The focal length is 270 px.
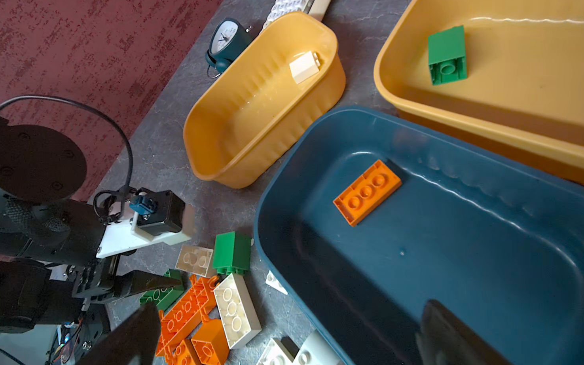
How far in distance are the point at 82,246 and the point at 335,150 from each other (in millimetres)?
276

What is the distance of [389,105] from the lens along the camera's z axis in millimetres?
313

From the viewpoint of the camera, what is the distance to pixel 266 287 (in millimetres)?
312

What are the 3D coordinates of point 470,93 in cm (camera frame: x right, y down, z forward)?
(17.8, -8.3, 26.7)

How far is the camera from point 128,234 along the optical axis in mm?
264

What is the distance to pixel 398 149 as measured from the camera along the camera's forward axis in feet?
0.860

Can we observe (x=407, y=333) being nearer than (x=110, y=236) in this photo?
Yes

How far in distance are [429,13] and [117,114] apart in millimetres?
713

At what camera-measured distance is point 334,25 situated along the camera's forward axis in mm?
416

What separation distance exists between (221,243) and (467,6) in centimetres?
37.0

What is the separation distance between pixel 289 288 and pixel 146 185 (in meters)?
0.434

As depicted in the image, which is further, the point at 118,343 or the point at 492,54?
the point at 492,54

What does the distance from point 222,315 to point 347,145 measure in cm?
22.5

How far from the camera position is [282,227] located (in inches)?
11.64

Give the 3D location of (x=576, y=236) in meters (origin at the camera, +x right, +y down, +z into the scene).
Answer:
(0.191, 0.033, 0.185)

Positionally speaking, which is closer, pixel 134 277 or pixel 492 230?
pixel 492 230

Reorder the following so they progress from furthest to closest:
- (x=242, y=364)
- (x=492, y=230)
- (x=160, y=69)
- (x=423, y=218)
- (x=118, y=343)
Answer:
1. (x=160, y=69)
2. (x=242, y=364)
3. (x=423, y=218)
4. (x=492, y=230)
5. (x=118, y=343)

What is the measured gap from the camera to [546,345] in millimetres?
185

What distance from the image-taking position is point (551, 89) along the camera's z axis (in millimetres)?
232

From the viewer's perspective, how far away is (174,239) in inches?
10.20

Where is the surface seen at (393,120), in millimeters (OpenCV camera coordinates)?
(87, -51, 231)

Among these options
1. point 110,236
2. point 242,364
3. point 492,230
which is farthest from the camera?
point 242,364

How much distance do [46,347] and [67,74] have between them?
51.3cm
